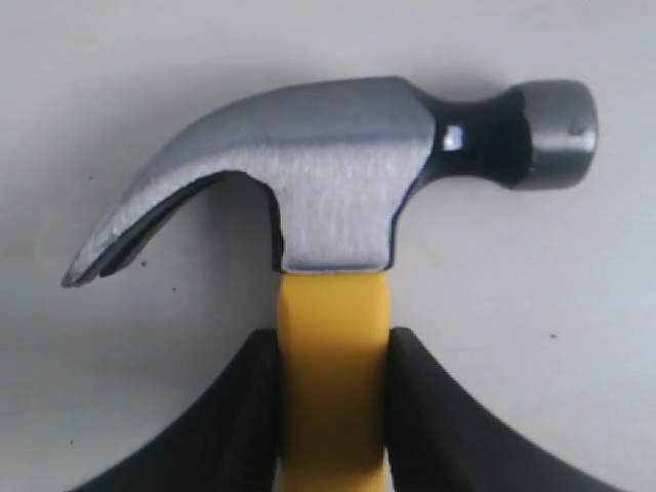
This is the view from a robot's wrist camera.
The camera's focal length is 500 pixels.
The camera sees the spot at <24, 87> at a depth of thirteen centimetres.
The camera sees the spot at <373, 236> at a depth of nine centimetres.
The z-distance from the camera to the spot at <615, 198> is thirteen centimetres.
From the viewpoint of this photo, the spot at <295, 428> is ten centimetres away.
